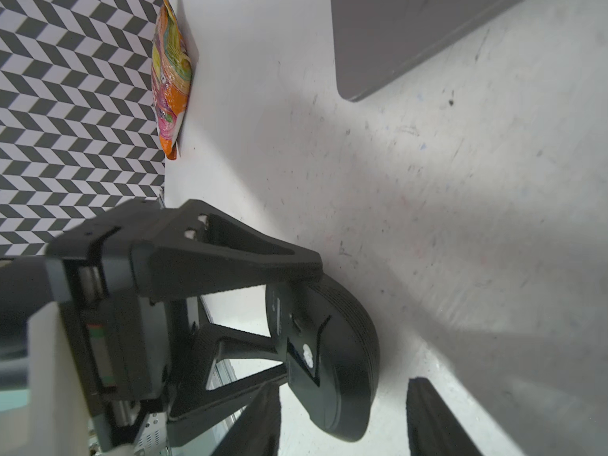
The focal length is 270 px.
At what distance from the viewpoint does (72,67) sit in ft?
1.389

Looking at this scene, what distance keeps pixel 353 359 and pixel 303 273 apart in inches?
1.59

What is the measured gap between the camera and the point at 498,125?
0.081m

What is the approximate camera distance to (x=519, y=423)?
0.263 feet

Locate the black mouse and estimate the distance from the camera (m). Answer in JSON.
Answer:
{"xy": [339, 351], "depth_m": 0.109}

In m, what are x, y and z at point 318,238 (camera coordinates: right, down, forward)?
(0.009, 0.006, 0.150)

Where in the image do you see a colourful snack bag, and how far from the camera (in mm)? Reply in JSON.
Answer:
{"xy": [171, 81], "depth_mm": 325}

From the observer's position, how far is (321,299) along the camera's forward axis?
0.117m

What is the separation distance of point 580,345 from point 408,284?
0.051m

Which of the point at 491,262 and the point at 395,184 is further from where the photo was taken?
the point at 395,184

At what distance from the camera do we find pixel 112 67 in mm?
446

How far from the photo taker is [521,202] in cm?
7.7

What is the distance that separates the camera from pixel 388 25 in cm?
10.5

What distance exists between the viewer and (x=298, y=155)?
0.531 feet

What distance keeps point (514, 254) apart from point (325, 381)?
0.282ft

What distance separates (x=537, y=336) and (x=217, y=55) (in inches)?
12.05

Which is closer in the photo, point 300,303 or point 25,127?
point 300,303

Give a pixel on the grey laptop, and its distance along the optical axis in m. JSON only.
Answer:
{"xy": [397, 40], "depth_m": 0.103}

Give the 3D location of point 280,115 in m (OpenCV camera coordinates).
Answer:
(-0.015, -0.069, 0.176)

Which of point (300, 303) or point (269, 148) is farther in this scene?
point (269, 148)
